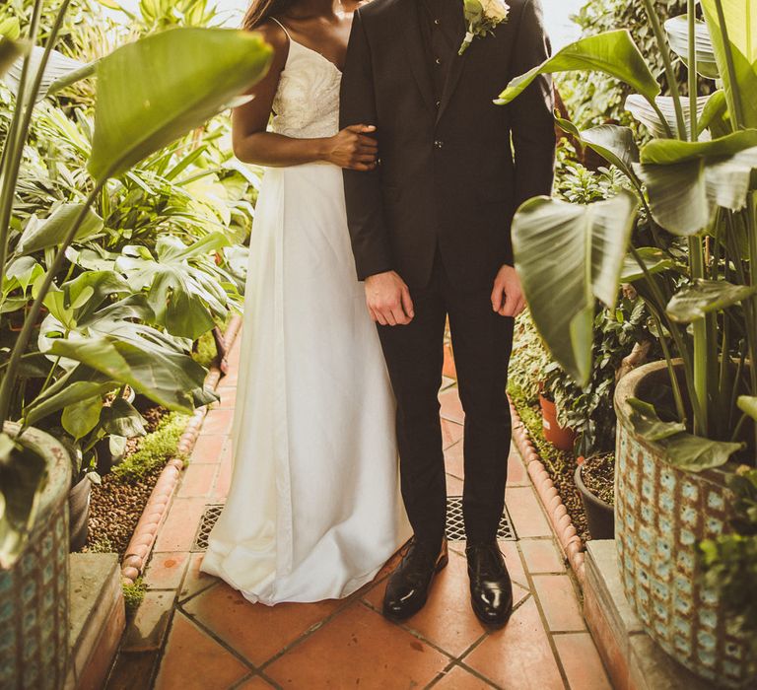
[request] Checking: how far is the jacket sleeve at (x=359, y=180) from my camera right now?
A. 2.45 m
B. 4.68 m
[reply] A
[request] Which one is more in the foreground, the terracotta pot at (x=554, y=427) or the white wedding dress?
A. the terracotta pot
B. the white wedding dress
[reply] B
[request] Work out how long the jacket sleeve at (x=359, y=180) is.
A. 0.89 m
B. 1.31 m
C. 1.93 m
D. 0.60 m
[reply] D
[request] Set the gripper width for the black dress shoe at (x=489, y=584): how wide is it?
A. 0.10 m
B. 0.05 m
[reply] A
[request] Next: overall length of the white wedding dress.
A. 2.66 m
B. 1.44 m
[reply] B
[request] Where along the depth axis is the black trousers, counting from the camera?
A. 2.56 m
B. 4.74 m
[reply] A
